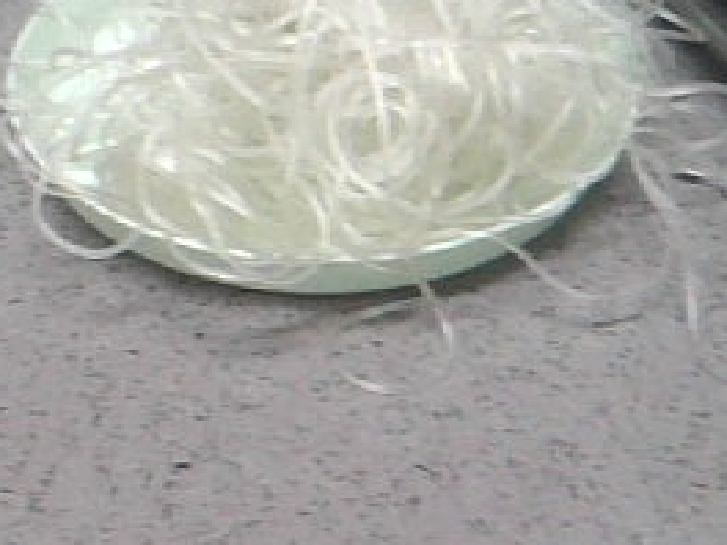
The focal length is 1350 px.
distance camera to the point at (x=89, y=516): 30.6 centimetres
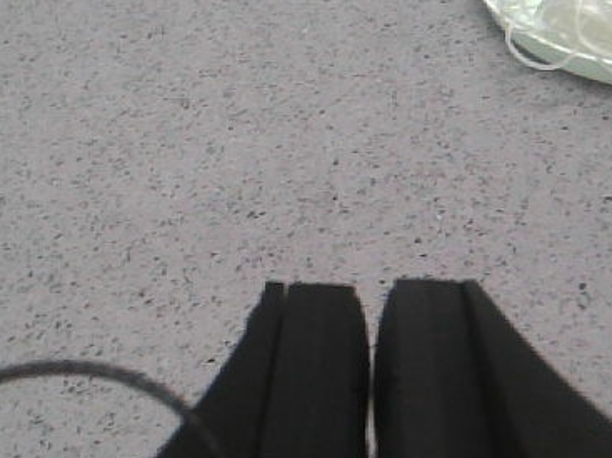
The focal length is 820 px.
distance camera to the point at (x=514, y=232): 30.4 centimetres
